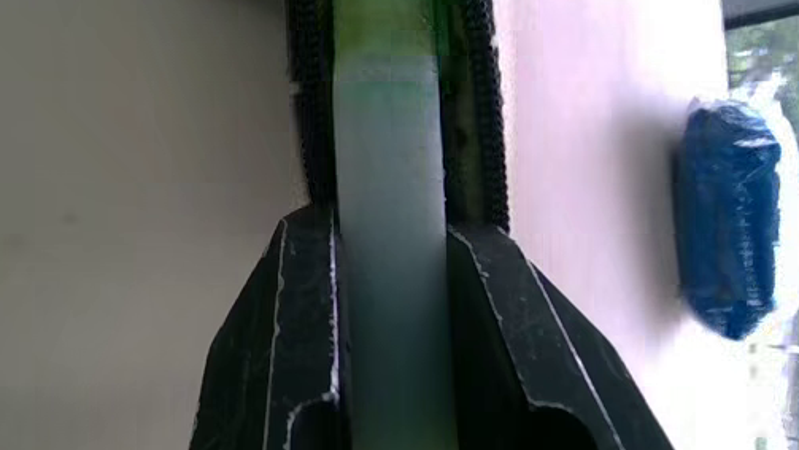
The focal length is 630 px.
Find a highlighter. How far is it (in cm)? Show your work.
Pixel: (388, 174)
Edges: (336, 193), (443, 188)
Apparent size = √((443 − 336)² + (193 − 188)²) = 107 px
True size ≈ 1.4 cm
Distance = focal length × true size ÷ apparent size = 630 × 1.4 ÷ 107 = 8.2 cm
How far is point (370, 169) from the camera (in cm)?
8.5
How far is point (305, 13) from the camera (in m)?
0.094
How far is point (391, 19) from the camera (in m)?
0.091
